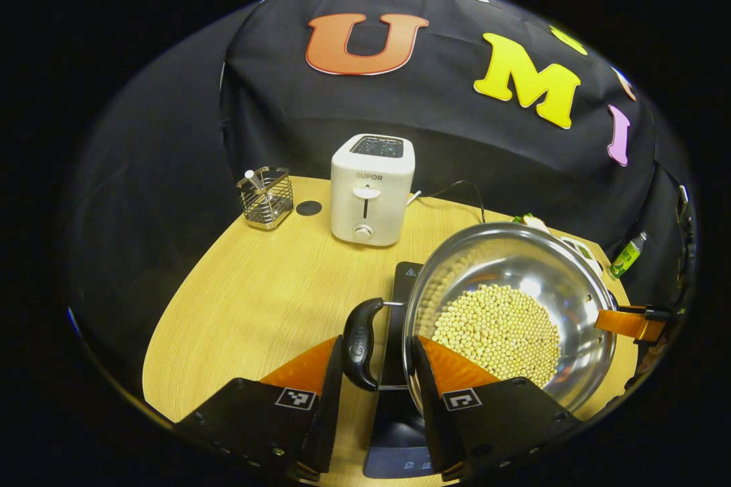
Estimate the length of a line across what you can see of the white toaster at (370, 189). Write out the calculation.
Real span: about 11.0 cm
Edge pixels: (331, 184), (408, 194)
Span in pixels = sqrt((408 - 331)^2 + (194 - 184)^2) = 78 px
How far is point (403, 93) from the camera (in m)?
0.418
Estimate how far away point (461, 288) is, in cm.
21.2
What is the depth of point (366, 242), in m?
0.352
